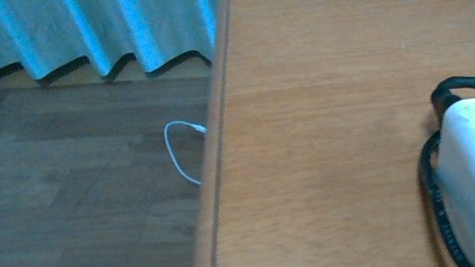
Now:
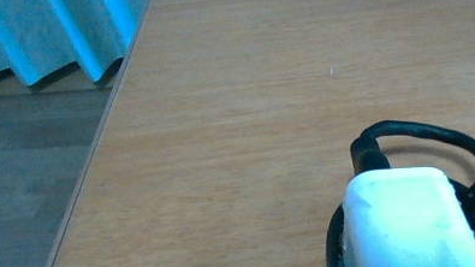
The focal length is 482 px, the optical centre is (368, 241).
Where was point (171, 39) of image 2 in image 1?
[260, 19]
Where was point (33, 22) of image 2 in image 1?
[44, 17]
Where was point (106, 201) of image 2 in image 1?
[246, 139]
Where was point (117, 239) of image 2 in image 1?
[264, 164]
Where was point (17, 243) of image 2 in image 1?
[34, 231]
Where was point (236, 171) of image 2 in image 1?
[345, 117]
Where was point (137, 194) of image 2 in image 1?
[270, 133]
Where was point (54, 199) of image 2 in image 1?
[69, 188]
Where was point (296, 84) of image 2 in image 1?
[376, 55]
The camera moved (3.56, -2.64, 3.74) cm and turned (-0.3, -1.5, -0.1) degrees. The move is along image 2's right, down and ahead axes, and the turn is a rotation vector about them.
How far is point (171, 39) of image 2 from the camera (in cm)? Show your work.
Match in image 1: (260, 19)
Lens distortion: small
Without the rotation = (260, 19) rotated by (0.3, 1.5, 0.1) degrees = (273, 17)
Shift in x = 273 - 171 = 102 px
Pixels from centre = 273 - 368 = -95 px
Depth = (focal length * move right - pixels from centre * move ahead) / shift = (482 * 3.56 - (-95) * 3.74) / 102 = (1715.92 - (-355.3)) / 102 = 2071.22 / 102 = 20.3 cm
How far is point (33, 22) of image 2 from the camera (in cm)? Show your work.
Match in image 1: (44, 17)
Lens distortion: too large to triangulate
Depth ~ 97.6 cm
